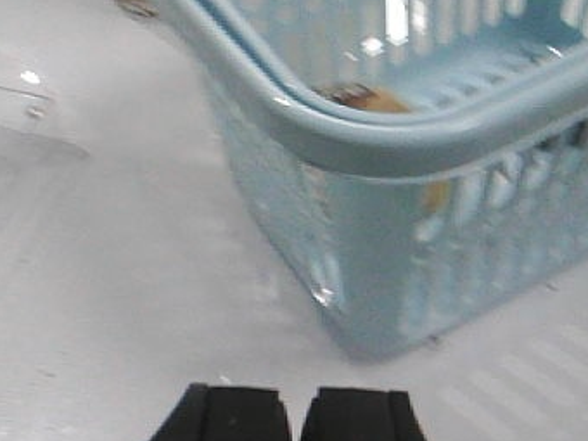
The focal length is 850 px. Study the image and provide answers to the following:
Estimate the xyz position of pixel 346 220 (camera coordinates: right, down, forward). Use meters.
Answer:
(0.021, 0.000, 0.342)

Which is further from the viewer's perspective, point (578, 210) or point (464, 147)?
point (578, 210)

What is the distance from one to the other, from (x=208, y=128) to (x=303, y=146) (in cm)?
27.7

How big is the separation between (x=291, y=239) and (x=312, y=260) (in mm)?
21

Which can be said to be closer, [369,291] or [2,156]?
[369,291]

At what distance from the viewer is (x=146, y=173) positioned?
53.7 cm

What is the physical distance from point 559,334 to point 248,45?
0.236 metres

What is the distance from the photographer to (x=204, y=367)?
0.441 meters

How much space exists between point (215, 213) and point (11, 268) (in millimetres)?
122

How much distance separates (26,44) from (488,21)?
1.088 ft

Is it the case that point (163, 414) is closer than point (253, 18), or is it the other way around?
point (163, 414)

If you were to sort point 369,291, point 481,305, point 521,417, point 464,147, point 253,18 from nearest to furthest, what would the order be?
point 464,147 → point 369,291 → point 521,417 → point 481,305 → point 253,18

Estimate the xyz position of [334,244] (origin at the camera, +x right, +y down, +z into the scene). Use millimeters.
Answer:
(18, 11, 369)

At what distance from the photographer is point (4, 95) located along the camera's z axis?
1.951 feet

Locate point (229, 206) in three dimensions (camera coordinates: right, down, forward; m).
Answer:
(-0.039, -0.008, 0.514)

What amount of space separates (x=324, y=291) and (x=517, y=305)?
0.354 feet

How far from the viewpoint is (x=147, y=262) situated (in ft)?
1.607

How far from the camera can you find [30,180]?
53.9cm

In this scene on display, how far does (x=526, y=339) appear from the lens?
0.443 m

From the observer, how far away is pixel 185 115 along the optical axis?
57.2 cm

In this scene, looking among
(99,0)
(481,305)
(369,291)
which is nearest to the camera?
(369,291)

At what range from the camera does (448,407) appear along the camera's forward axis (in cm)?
41.9

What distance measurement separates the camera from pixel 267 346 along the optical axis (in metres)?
0.448
